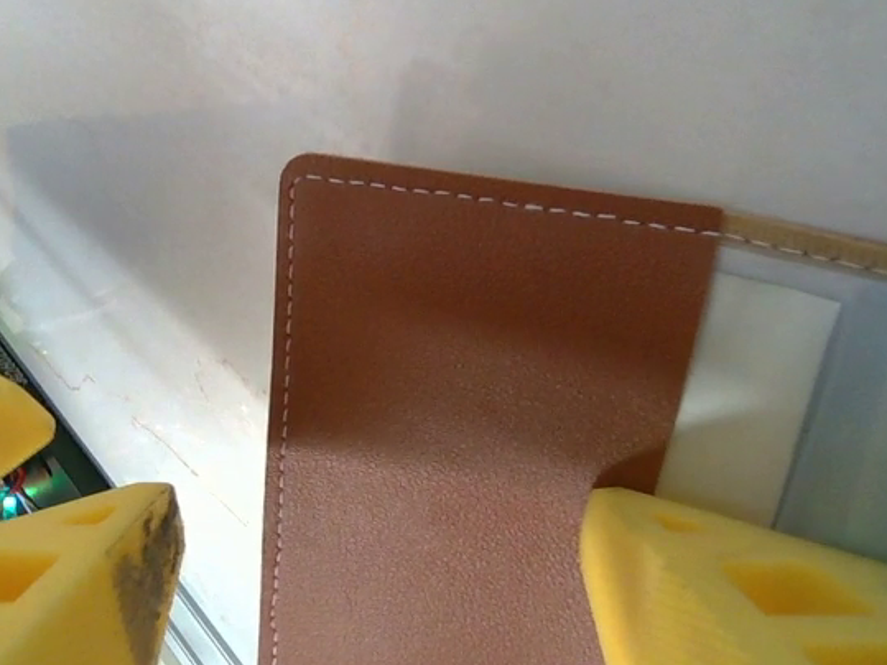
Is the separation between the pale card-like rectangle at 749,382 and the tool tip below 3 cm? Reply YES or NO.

NO

